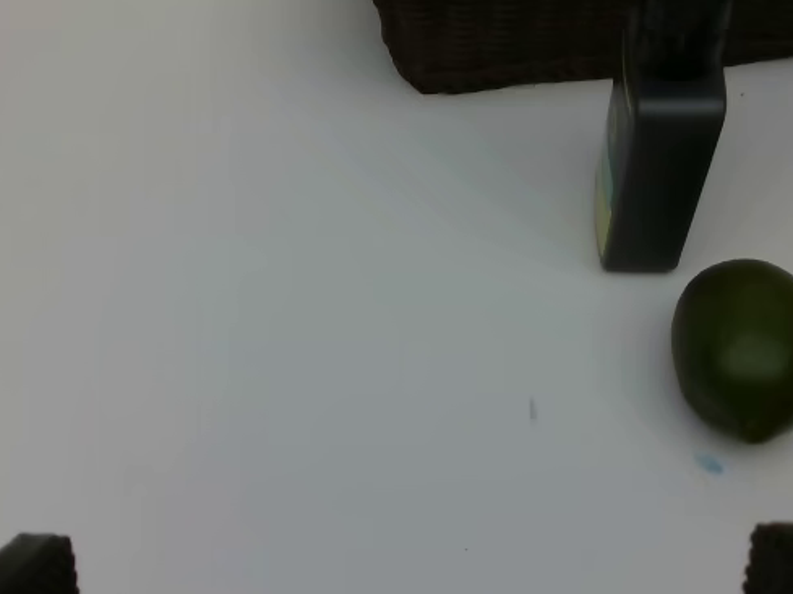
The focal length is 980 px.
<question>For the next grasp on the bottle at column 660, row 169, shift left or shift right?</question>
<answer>Right.</answer>
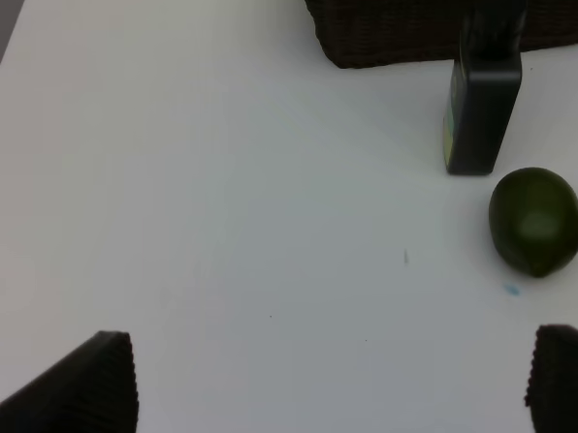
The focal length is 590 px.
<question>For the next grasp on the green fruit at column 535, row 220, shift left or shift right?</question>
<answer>Right.</answer>
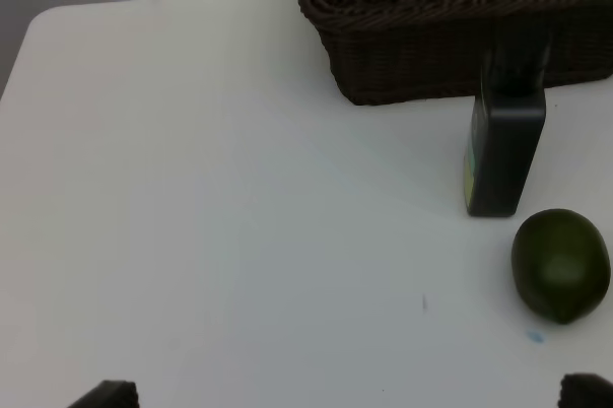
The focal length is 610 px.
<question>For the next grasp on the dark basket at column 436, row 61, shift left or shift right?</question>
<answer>Right.</answer>
